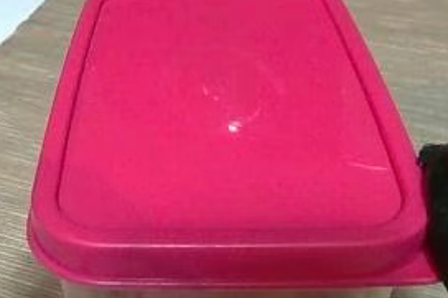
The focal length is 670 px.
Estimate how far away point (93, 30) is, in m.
0.142
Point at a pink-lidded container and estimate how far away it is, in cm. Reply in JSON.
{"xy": [228, 214], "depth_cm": 9.6}
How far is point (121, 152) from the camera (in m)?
0.110
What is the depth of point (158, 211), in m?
0.098
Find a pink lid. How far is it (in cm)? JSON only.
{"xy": [228, 149], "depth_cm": 10.8}
